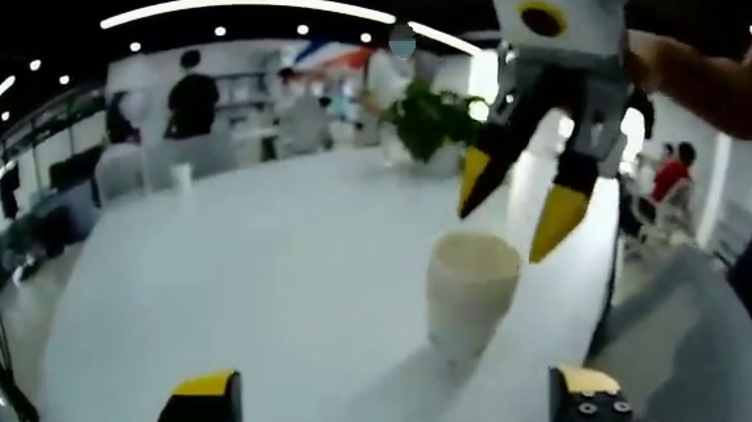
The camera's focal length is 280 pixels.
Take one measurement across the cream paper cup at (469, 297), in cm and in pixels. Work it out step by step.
True size ≈ 6.4 cm
Edge pixels: (426, 288), (508, 306)
Apparent size = √((508 − 426)² + (306 − 288)²) = 84 px
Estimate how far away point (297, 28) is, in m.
3.962
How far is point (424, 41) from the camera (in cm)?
504.8
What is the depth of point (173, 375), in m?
0.203
